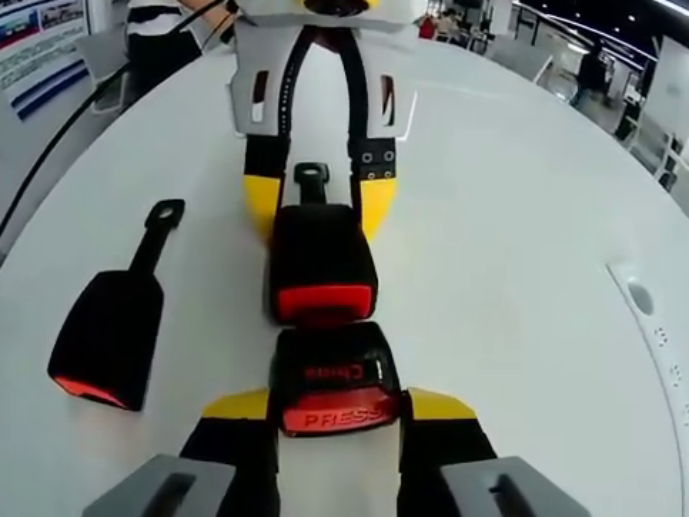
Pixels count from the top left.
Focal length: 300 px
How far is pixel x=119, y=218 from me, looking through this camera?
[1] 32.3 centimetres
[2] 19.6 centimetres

[2]

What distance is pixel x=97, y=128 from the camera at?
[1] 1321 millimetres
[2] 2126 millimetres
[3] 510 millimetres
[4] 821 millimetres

[1]

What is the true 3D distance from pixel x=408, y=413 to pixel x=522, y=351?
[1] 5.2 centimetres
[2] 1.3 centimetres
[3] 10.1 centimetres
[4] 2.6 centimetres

[3]

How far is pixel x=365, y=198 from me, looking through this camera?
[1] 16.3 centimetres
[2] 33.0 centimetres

[1]

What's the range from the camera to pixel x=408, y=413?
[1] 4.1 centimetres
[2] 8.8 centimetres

[2]

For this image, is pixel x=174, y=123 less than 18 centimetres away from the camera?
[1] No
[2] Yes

[1]

